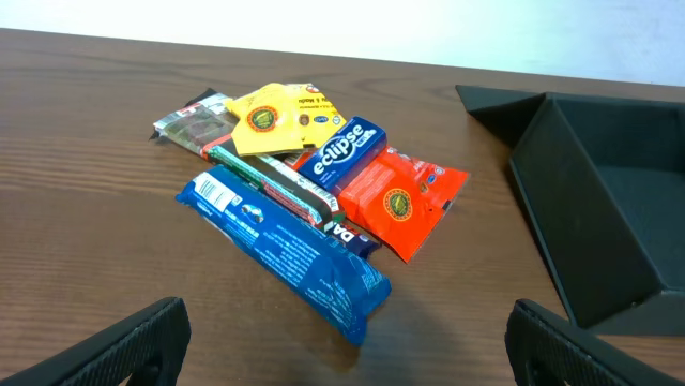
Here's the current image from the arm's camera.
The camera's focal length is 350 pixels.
Tell me if the yellow packet at <291, 119> is wider than 2 inches. (yes/no)
yes
Work out how long the long blue packet at <324, 272> is. Measure in inches. Tell me briefly.
Estimated 6.5 inches.
Check whether the width of the long blue packet at <324, 272> is under 3 inches. (yes/no)
yes
